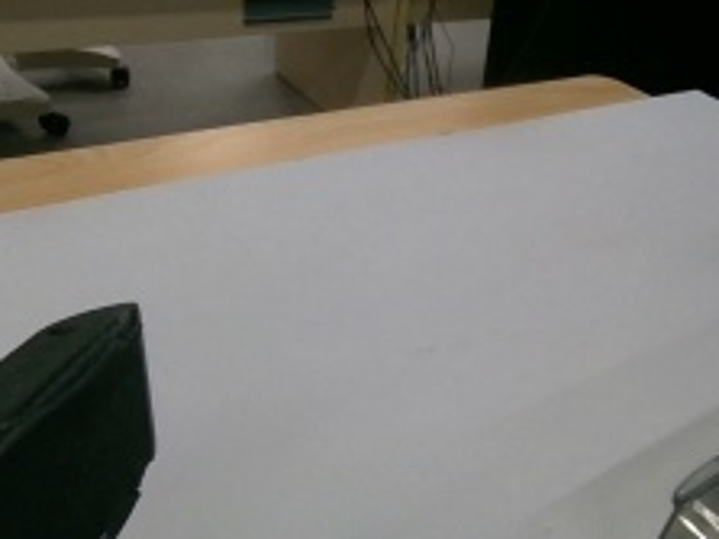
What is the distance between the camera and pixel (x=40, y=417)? 68 mm.
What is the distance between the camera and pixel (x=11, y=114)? 1618 mm.
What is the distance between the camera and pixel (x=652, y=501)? 242 mm.
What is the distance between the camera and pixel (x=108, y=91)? 1914 mm.
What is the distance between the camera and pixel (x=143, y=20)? 1386 mm.
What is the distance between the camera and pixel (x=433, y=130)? 527 mm.
